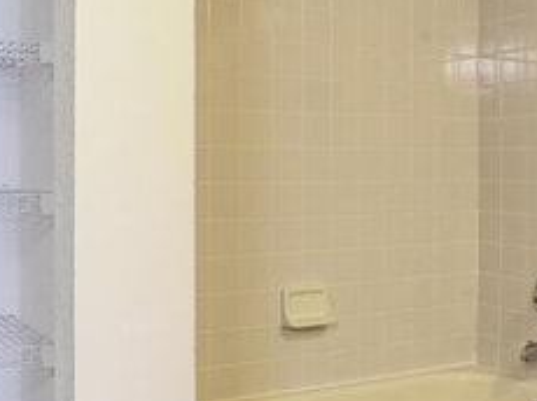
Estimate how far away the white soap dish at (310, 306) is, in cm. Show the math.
Endpoints: (280, 308), (333, 308)
Physical size ~ 16.6 cm
Size in pixels = 333 - 280 = 53 px
Focal length ~ 820 px
Depth = focal length * physical size / size in pixels = 820 * 16.6 / 53 = 256.8 cm
